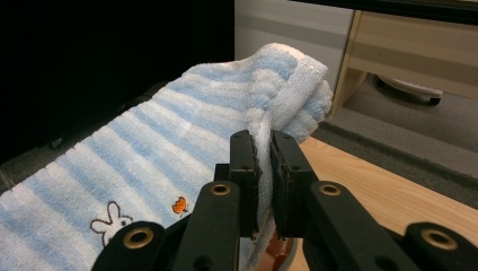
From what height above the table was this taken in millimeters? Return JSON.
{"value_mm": 273}
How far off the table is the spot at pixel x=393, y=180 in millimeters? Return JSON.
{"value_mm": 0}
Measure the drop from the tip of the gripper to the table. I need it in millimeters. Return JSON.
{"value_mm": 202}
